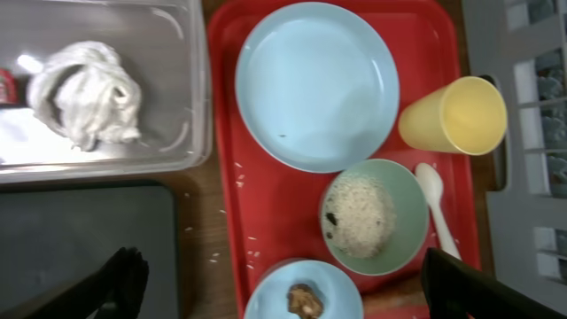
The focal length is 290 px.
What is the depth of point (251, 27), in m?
0.316
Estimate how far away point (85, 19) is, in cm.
28.1
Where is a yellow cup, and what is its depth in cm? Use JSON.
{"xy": [454, 122], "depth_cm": 32.1}
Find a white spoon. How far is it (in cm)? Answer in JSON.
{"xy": [428, 176], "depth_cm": 34.9}
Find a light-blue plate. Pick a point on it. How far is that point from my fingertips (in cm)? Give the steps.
Where the fingertips would meet: pixel (280, 262), depth ≈ 9.5 cm
Light-blue plate: pixel (317, 84), depth ≈ 32.7 cm
Ahead = object depth - fingertip depth = 32.7 - 9.5 = 23.2 cm
Right of the fingertips ≈ 4.0 cm
Down from the fingertips ≈ -12.0 cm
Straight-line distance = √(ahead² + right² + down²) = √(23.2² + 4.0² + (-12.0)²) = 26.4 cm
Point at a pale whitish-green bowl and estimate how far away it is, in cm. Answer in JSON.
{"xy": [400, 249], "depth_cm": 31.1}
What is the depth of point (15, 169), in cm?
26.6
